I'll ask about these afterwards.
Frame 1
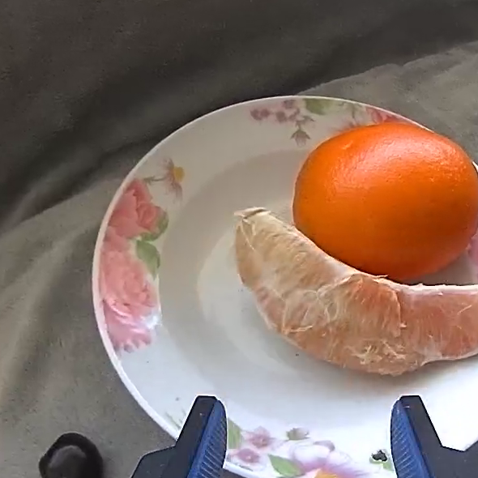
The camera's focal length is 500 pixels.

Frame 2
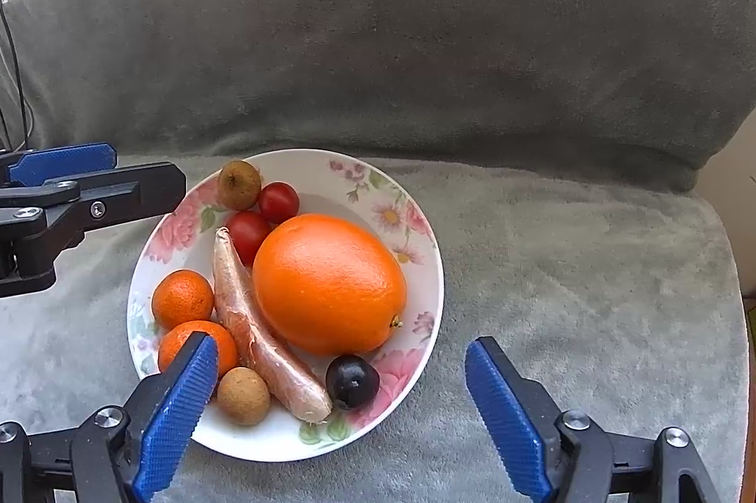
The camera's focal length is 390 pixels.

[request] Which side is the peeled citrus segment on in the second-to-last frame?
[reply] right
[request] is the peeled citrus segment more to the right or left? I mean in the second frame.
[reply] left
